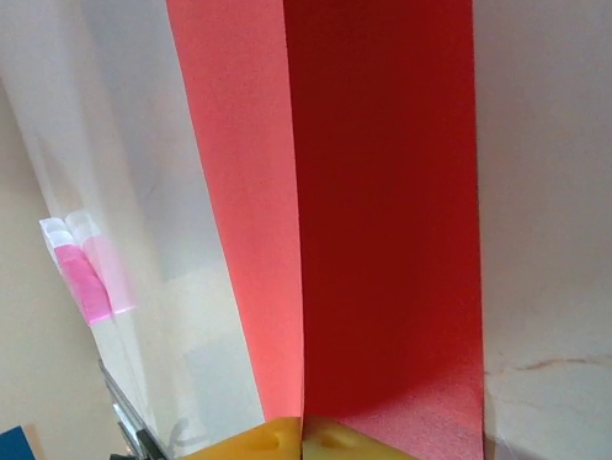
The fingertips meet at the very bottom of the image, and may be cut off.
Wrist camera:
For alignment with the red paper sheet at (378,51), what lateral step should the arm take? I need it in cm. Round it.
1 to the right
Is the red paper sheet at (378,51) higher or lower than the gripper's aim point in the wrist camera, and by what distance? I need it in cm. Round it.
7 up
